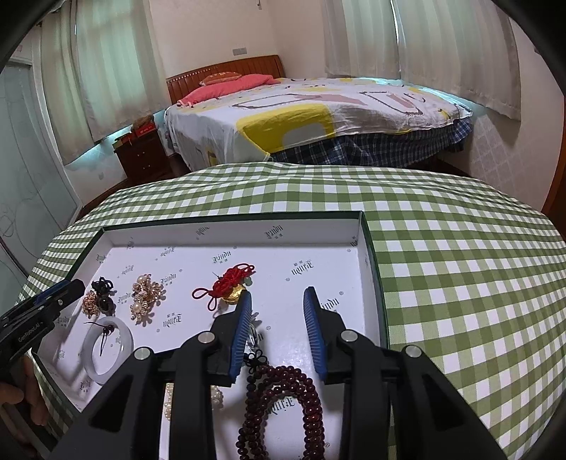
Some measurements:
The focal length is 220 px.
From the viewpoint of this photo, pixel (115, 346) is 14.1 cm away.
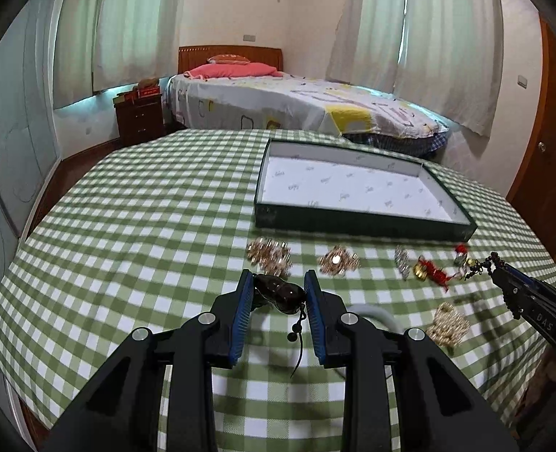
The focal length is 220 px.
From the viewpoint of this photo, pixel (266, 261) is 20.7 cm away.
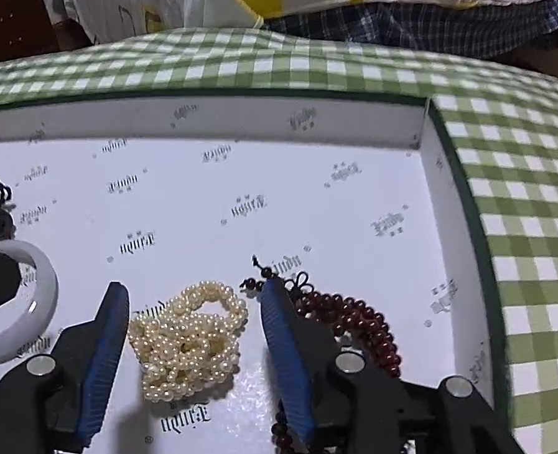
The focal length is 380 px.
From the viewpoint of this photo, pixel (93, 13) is 96.8 cm away.
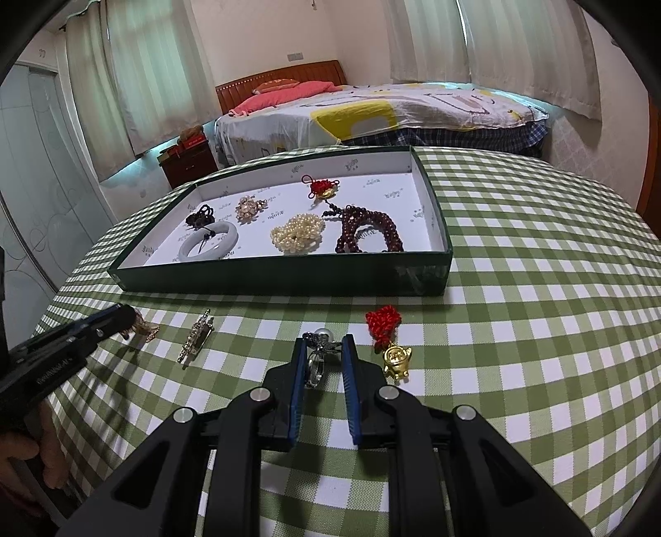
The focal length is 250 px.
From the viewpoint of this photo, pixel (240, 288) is 17.9 cm away.
